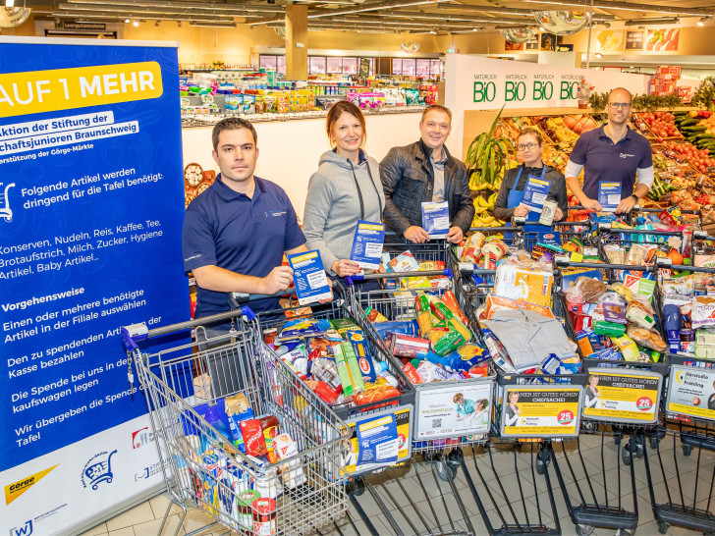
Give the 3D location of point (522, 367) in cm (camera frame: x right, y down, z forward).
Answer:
(67, 40, 266)

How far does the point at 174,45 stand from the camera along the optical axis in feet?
10.2

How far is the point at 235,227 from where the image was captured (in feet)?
9.90

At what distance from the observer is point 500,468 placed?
3.81m

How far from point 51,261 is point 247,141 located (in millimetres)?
979

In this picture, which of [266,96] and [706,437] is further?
[266,96]

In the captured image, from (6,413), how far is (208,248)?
1073mm

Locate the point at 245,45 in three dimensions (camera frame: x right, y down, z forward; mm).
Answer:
(-4436, -8775, 26016)

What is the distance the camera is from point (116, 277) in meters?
3.04

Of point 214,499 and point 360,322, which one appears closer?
point 214,499

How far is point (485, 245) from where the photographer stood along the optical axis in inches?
149

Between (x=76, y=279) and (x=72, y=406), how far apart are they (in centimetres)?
59

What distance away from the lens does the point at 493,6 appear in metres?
15.6

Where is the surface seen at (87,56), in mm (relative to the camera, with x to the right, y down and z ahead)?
(-1133, -889, 2771)

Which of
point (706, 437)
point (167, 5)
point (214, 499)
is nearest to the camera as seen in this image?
point (214, 499)

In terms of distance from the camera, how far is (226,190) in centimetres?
302

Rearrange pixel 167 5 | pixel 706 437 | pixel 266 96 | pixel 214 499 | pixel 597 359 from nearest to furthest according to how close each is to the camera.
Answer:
pixel 214 499 < pixel 597 359 < pixel 706 437 < pixel 266 96 < pixel 167 5

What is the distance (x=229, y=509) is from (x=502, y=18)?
2080 cm

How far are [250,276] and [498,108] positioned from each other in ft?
14.9

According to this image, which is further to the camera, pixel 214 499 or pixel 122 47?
pixel 122 47

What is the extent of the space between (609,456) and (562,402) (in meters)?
1.61

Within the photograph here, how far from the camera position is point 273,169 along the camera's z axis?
6.00 meters

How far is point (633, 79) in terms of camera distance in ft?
29.6
